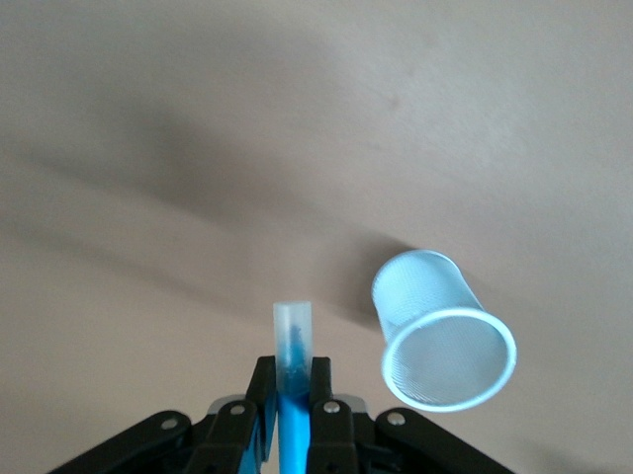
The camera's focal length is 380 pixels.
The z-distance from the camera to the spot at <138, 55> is 0.262 meters.
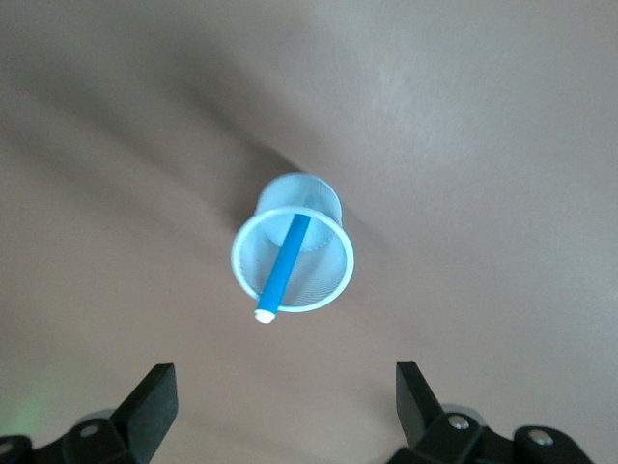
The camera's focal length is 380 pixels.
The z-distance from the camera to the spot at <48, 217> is 0.369 meters.
